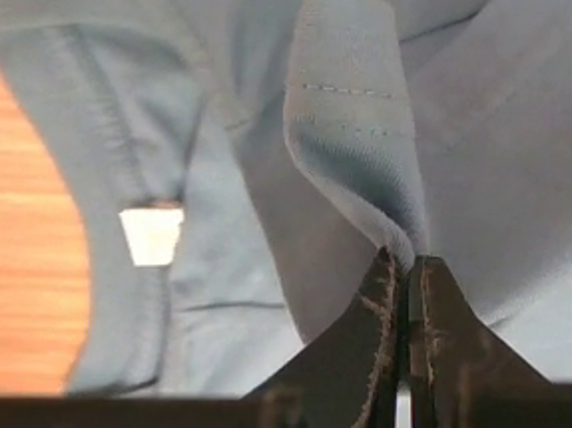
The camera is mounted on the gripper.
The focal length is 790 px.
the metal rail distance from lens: metal rail not found
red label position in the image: not found
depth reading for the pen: no pen visible
measured depth of the white neck label: 11.6 inches
